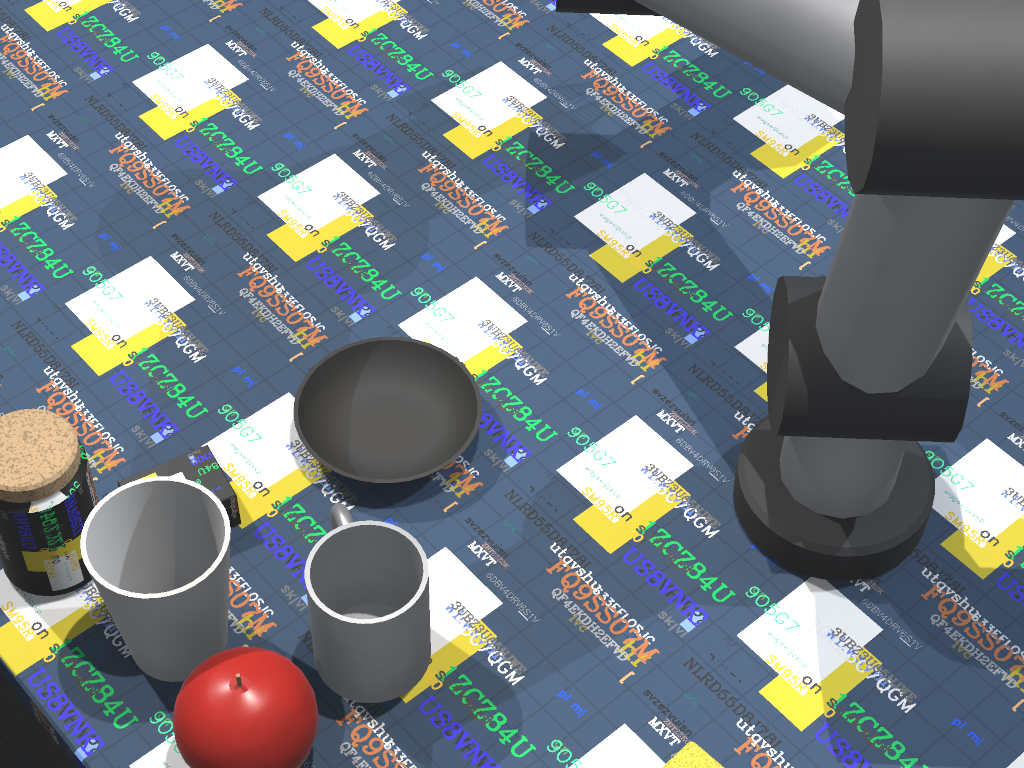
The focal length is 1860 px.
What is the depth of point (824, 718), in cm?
111.4
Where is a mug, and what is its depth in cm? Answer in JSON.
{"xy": [368, 589], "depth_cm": 114.3}
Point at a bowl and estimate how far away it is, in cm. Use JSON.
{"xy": [387, 410], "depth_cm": 125.4}
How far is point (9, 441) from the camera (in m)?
1.09
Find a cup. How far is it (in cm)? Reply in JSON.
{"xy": [159, 557], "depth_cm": 112.5}
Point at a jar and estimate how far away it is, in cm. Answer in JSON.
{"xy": [43, 502], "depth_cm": 108.7}
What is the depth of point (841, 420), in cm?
107.3
